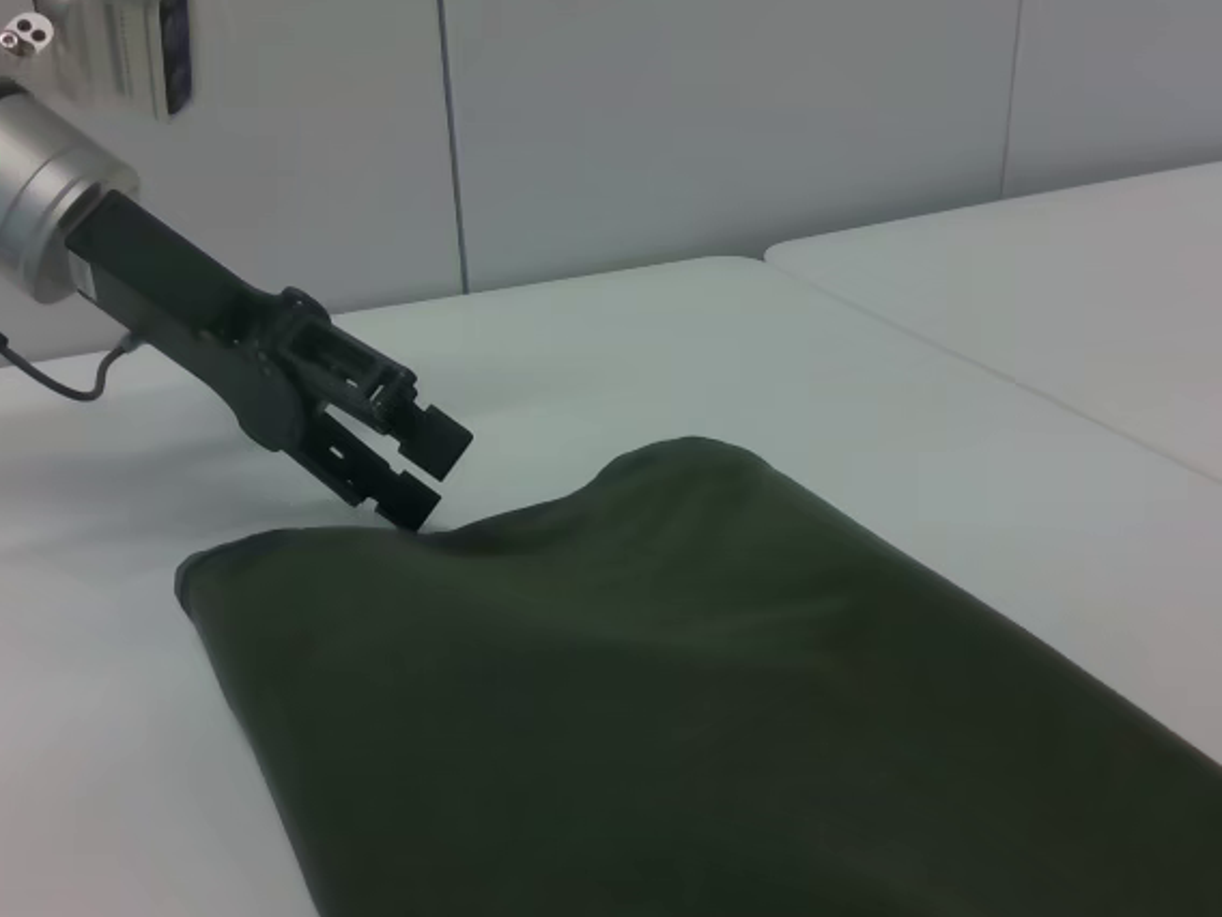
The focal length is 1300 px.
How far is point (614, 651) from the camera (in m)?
0.42
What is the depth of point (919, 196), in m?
0.88
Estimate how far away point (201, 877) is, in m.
0.35
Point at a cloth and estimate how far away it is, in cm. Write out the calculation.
Position in the image: (706, 724)
Endpoints: (239, 720), (1154, 720)
Size in the image = 1154 - 239 = 915 px
Real size ≈ 26.7 cm
Distance from the camera = focal length · real size / size in the image = 1300 · 26.7 / 915 = 37.9 cm
